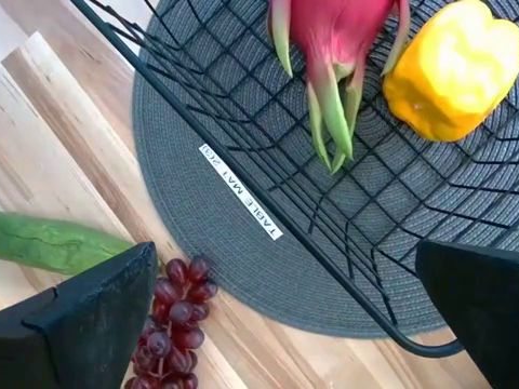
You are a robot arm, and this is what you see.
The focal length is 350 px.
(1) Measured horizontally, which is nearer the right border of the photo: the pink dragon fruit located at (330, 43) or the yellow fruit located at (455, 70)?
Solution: the yellow fruit
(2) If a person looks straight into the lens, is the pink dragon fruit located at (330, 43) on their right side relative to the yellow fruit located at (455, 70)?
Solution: yes
